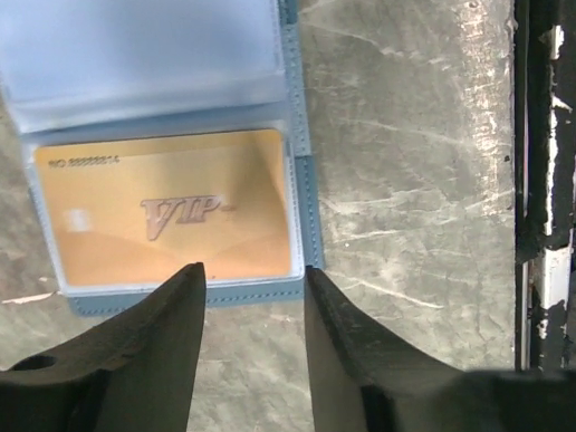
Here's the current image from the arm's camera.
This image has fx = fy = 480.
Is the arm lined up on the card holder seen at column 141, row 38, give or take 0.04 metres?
no
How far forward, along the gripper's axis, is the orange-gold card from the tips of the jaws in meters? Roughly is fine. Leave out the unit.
0.03
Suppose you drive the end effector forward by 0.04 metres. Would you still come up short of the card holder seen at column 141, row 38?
yes
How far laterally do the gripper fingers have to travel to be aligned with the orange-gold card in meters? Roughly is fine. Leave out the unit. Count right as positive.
-0.03
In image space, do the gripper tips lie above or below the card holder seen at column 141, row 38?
below
